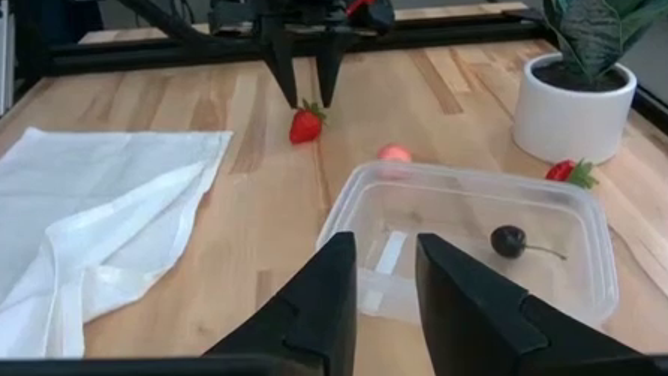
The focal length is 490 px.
- Does the claw lie to the right of the strawberry seen at (309, 117) here? Yes or no?
- Yes.
- To end up at the strawberry seen at (309, 117), should the dark berry be nudged left or right?
- Left.
- Would a 0.61 m advance along the gripper axis leave the fingertips short of the level of the strawberry seen at (309, 117)? Yes or no?
- No.
- To get to the dark berry, does the strawberry seen at (309, 117) need to travel up or down in the frame?
- Down.
